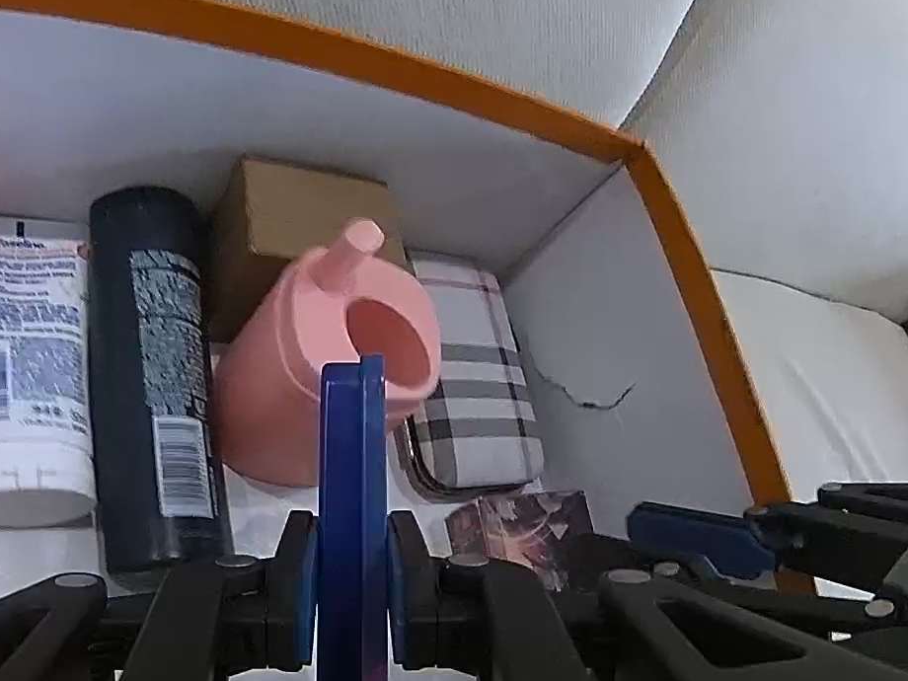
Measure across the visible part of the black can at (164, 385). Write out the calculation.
Physical size: about 3.7 cm
Endpoints: (89, 392), (208, 382)
Size in pixels = sqrt((208 - 89)^2 + (392 - 382)^2) = 119 px
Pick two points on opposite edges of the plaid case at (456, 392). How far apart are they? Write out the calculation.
Physical size: about 10.1 cm
Endpoints: (425, 257), (480, 494)
Size in pixels = sqrt((480 - 425)^2 + (494 - 257)^2) = 243 px
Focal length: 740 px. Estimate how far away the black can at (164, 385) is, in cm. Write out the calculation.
Depth = focal length * physical size / size in pixels = 740 * 3.7 / 119 = 23.0 cm
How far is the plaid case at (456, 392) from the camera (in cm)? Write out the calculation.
Depth = focal length * physical size / size in pixels = 740 * 10.1 / 243 = 30.8 cm
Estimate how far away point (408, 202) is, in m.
0.282
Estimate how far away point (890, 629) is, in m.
0.114
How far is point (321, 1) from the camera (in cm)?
28.8
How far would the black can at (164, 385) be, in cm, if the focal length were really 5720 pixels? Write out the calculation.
Depth = focal length * physical size / size in pixels = 5720 * 3.7 / 119 = 177.8 cm
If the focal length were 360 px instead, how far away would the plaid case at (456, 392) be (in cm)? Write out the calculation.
Depth = focal length * physical size / size in pixels = 360 * 10.1 / 243 = 15.0 cm
